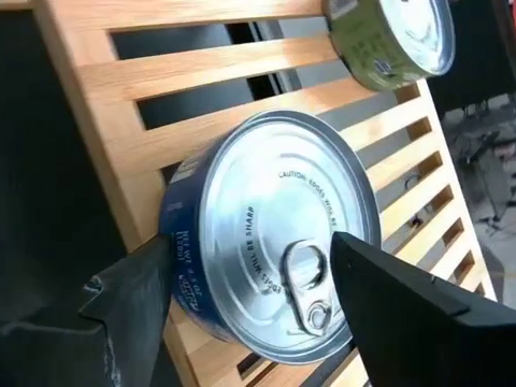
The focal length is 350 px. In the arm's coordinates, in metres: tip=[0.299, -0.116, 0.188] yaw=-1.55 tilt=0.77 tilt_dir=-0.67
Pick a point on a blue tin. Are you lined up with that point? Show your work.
Blue tin: pixel (268, 232)
Where the gripper would land if it went straight down: (249, 253)
Gap right in the picture: about 0.008 m
Gap up in the picture: about 0.007 m
Picture right, in the arm's axes = (cos(yaw), sin(yaw)) = (cos(-1.55), sin(-1.55)) = (0.021, -1.000)
Picture up, in the arm's axes = (-sin(yaw), cos(yaw)) = (1.000, 0.021)
Move = gap right * picture right + gap up * picture up = 0.008 * (0.021, -1.000) + 0.007 * (1.000, 0.021) = (0.007, -0.008) m
New position = tip + move = (0.299, -0.116) + (0.007, -0.008) = (0.306, -0.124) m
Distance to move = sqrt(0.007^2 + (-0.008)^2) = 0.011 m
Lined up (within 0.02 m)? 0.011 < 0.02, so yes
